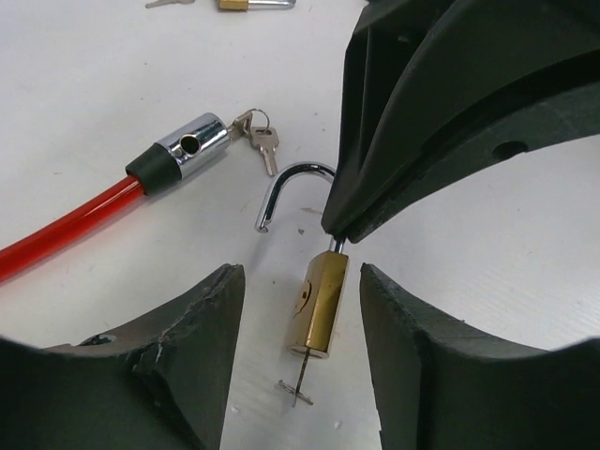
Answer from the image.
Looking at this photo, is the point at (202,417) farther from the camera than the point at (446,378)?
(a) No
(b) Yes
b
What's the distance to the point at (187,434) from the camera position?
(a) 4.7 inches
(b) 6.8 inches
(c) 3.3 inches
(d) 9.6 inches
c
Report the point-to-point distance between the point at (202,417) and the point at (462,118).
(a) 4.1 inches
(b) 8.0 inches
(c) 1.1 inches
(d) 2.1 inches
a
